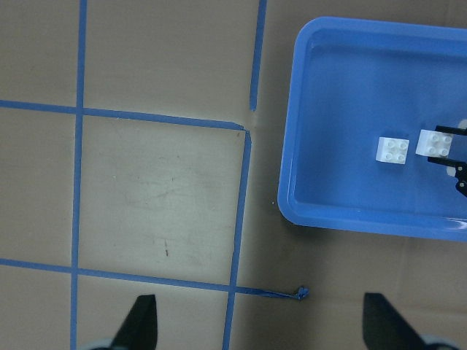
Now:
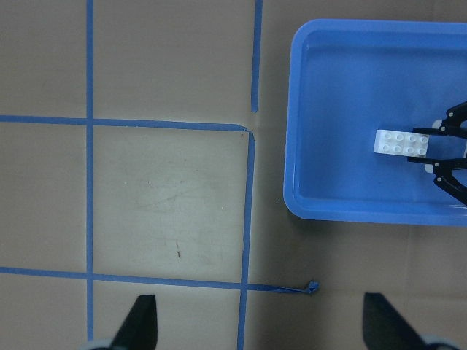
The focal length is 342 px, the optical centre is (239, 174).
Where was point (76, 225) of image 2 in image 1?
[61, 218]
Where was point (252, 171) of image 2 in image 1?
[246, 172]
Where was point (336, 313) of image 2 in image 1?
[325, 321]
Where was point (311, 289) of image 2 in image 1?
[301, 295]
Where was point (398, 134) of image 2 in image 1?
[402, 142]
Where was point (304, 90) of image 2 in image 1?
[306, 90]
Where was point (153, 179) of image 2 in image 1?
[144, 175]
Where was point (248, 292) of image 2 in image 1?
[236, 294]
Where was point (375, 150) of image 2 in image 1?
[377, 158]
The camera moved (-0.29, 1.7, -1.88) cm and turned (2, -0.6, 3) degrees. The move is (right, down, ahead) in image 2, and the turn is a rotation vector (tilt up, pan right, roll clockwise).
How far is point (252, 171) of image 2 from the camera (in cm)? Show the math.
Match in image 1: (246, 172)
Lens distortion: small
Without the rotation = (246, 172) rotated by (-2, 0.6, -3) degrees = (250, 183)
Shift in y = 183 − 171 = 12 px
Pixels from centre = 183 − 174 = 9 px
Depth = (focal length × move down − pixels from centre × move ahead) / shift = (342 × 1.7 − 9 × (-1.88)) / 12 = (581.4 − (-16.92)) / 12 = 598.32 / 12 = 49.9 cm
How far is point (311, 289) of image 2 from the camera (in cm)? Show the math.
Match in image 1: (301, 295)
Lens distortion: small
Without the rotation = (301, 295) rotated by (-2, 0.6, -3) degrees = (312, 305)
Shift in y = 305 − 289 = 16 px
Pixels from centre = 305 − 174 = 131 px
Depth = (focal length × move down − pixels from centre × move ahead) / shift = (342 × 1.7 − 131 × (-1.88)) / 16 = (581.4 − (-246.28)) / 16 = 827.68 / 16 = 51.7 cm
